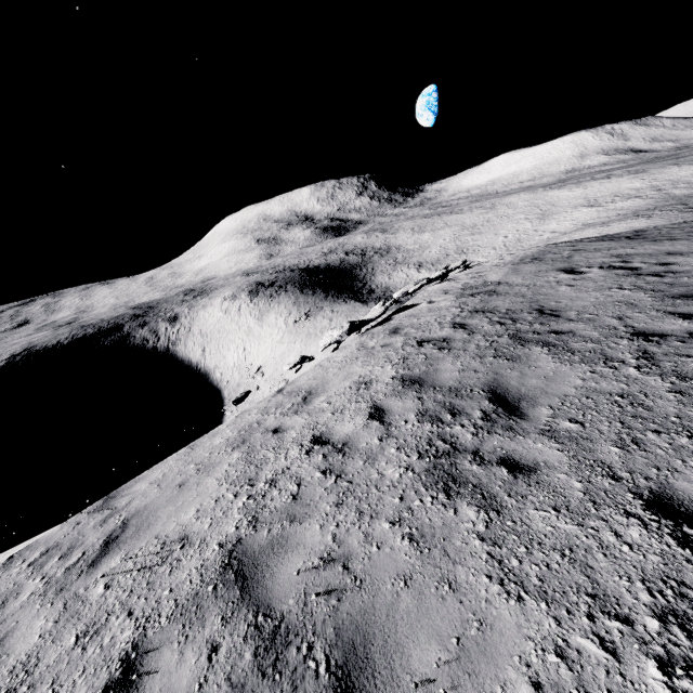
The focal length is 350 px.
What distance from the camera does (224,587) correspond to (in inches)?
133

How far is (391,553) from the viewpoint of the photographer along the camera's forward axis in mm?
3264

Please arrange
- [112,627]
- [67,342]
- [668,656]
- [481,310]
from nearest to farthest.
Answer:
[668,656], [112,627], [481,310], [67,342]

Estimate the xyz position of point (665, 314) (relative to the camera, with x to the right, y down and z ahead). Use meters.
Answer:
(5.94, -0.59, 6.45)

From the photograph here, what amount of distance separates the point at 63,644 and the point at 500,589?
13.4ft

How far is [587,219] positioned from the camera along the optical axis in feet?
206

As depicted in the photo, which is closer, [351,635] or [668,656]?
[668,656]

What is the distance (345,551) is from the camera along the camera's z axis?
11.2ft

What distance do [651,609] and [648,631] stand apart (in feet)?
0.56

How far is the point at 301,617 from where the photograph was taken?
115 inches

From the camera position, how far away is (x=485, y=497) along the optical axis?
141 inches

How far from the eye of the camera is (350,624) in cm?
277

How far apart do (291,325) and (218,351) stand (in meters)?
16.7

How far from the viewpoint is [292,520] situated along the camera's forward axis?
398 centimetres

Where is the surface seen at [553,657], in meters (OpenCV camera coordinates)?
(1.36, 2.04, 2.27)

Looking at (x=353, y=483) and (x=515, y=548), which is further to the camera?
(x=353, y=483)

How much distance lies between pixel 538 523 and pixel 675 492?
124 cm

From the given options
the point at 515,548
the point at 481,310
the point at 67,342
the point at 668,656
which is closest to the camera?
the point at 668,656

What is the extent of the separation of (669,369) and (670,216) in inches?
2125

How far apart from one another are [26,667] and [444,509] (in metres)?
4.20

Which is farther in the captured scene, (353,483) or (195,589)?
(353,483)

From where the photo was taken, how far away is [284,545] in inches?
145

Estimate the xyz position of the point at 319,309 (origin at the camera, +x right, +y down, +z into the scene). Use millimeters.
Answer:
(-5216, -7345, 68125)
